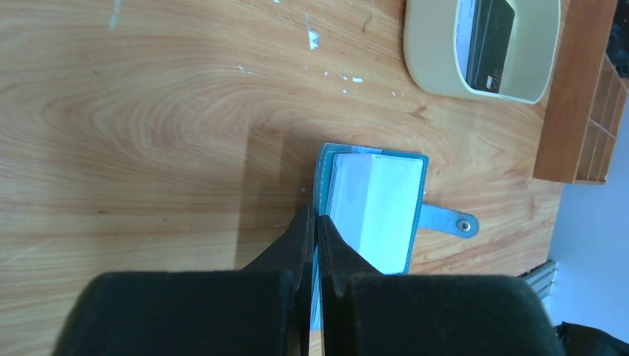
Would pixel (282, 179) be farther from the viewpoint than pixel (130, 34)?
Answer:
yes
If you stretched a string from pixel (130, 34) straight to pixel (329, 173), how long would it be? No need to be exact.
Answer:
10 cm
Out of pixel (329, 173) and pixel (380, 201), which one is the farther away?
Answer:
pixel (380, 201)
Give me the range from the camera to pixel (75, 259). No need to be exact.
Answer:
13 cm
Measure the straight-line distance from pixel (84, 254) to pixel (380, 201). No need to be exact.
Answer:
14 cm
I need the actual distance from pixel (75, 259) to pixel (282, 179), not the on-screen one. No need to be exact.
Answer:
10 cm
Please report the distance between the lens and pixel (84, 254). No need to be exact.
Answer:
13 cm
